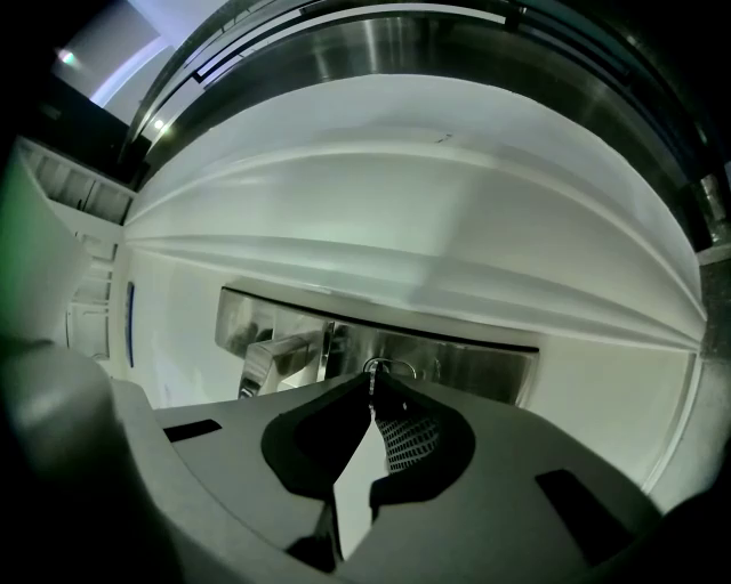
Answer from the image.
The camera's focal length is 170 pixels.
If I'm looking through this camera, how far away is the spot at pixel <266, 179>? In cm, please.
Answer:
Roughly 11.3 cm from the viewpoint.
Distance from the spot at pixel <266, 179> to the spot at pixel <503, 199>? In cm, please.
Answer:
Looks like 16.9 cm.
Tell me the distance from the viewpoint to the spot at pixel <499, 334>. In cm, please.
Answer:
I'd say 10.9 cm.
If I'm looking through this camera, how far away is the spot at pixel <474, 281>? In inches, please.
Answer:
About 3.7 in.
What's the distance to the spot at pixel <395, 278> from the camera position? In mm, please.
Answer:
105 mm or so.
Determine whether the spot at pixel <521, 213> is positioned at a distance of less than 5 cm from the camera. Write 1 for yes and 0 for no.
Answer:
0
